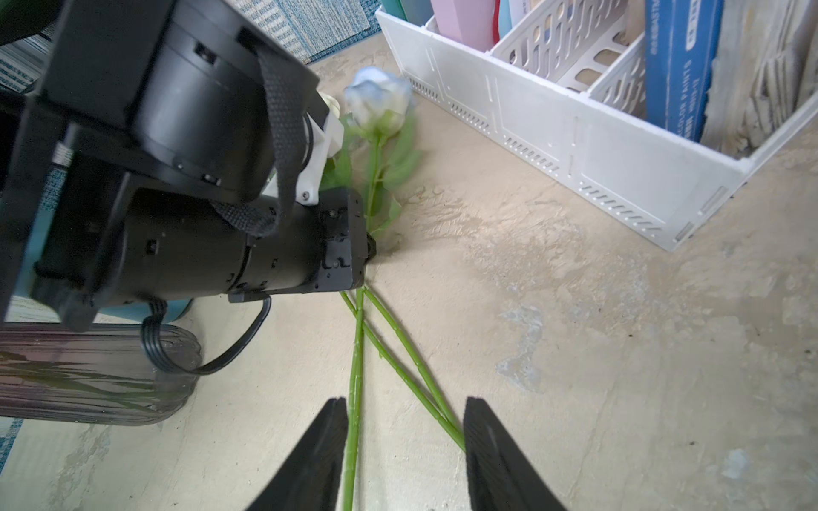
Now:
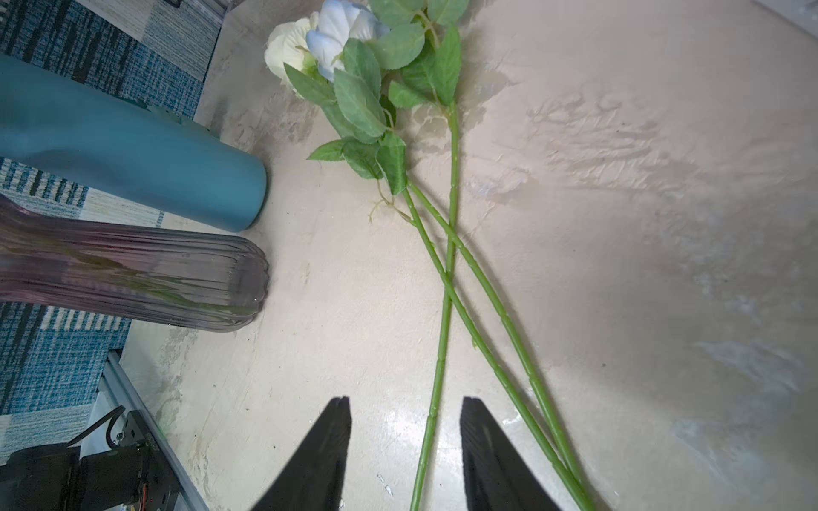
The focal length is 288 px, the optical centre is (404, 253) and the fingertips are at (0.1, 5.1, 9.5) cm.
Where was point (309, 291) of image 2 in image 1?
[244, 359]
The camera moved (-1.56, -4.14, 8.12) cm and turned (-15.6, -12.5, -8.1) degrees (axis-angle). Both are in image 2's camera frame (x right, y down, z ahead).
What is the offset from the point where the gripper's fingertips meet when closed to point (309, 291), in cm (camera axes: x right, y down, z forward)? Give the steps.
Match in image 1: (244, 359)
Lens distortion: small, but non-square pixels can throw off triangulation
Depth: about 29.7 cm
Right of the camera: about -9.8 cm
Down from the camera: about 3.6 cm
Offset = (right, down, depth) - fingertips = (-9.8, 3.6, 29.7) - (0.1, 5.1, 9.5) = (-9.9, -1.5, 20.2) cm
Is that point where the fingertips would close? no
